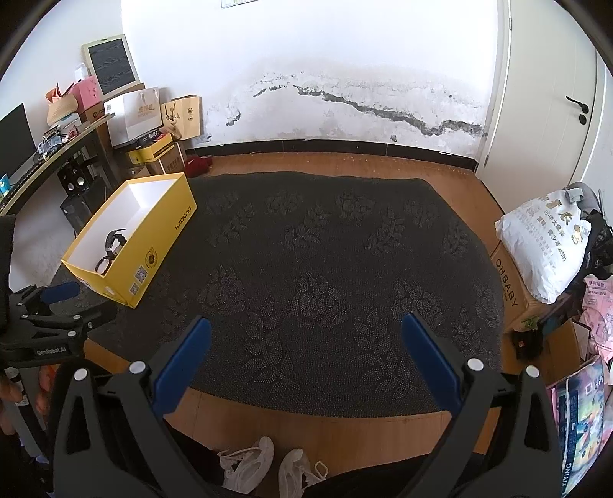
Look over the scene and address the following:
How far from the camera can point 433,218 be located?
490 mm

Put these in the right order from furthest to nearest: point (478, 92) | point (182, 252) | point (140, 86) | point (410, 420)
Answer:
point (140, 86) → point (478, 92) → point (410, 420) → point (182, 252)

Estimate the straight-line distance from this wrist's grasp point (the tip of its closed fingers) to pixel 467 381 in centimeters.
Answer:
9.0

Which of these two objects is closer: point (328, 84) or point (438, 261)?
point (438, 261)

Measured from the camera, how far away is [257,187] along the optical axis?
594mm

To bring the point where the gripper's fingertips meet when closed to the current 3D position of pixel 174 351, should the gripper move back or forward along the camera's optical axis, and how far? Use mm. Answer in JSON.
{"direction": "back", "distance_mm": 53}

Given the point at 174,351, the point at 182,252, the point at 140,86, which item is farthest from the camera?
the point at 140,86

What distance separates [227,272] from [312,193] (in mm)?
282

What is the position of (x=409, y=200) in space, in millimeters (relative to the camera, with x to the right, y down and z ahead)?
(253, -124, 536)

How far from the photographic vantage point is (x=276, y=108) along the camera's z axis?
1.461 metres

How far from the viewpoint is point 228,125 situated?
157.9 cm

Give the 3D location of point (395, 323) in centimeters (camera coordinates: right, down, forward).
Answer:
(13.4, 11.2, 33.2)

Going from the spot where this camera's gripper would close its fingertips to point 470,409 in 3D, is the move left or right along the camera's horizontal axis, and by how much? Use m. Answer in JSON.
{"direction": "right", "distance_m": 0.047}

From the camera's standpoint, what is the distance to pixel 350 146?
1.619 metres

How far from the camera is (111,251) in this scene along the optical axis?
0.407 meters

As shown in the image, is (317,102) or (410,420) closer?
(410,420)

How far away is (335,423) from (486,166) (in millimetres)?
1905

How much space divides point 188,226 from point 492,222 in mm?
1586

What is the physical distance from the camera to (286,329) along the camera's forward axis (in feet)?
1.105

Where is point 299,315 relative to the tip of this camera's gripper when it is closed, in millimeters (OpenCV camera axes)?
(-13, 62, 222)

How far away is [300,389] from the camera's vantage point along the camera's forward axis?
0.275m

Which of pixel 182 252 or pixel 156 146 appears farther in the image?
pixel 156 146

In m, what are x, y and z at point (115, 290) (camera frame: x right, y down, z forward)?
(-0.334, 0.069, 0.304)

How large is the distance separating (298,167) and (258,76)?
0.755 m

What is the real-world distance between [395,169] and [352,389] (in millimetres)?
1551

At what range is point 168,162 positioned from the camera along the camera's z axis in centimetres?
139.6

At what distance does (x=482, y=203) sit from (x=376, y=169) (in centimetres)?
80.0
